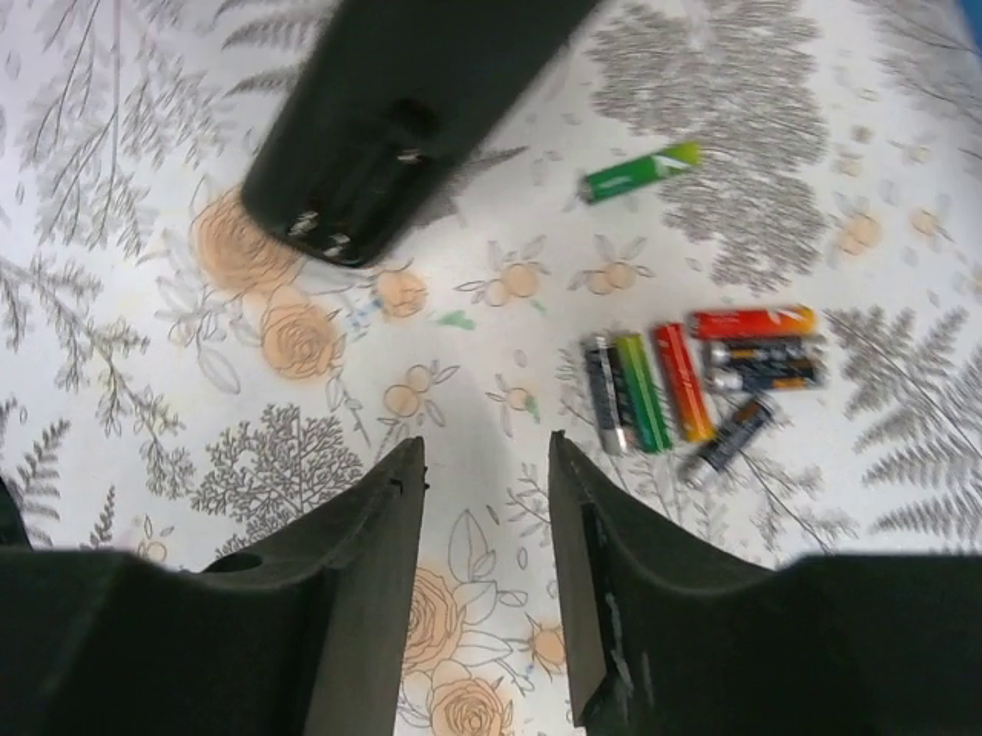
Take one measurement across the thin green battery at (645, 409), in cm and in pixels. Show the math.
Actual size ≈ 4.2 cm
Endpoints: (627, 335), (656, 451)
Size in the image = √((656 - 627)² + (451 - 335)²) = 120 px
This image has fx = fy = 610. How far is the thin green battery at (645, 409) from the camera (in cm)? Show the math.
Depth = focal length · actual size / size in the image = 610 · 4.2 / 120 = 21.4 cm
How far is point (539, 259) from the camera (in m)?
0.220
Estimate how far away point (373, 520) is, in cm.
9.3
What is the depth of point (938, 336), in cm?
22.5
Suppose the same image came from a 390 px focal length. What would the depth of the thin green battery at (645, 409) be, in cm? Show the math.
Depth = focal length · actual size / size in the image = 390 · 4.2 / 120 = 13.7 cm
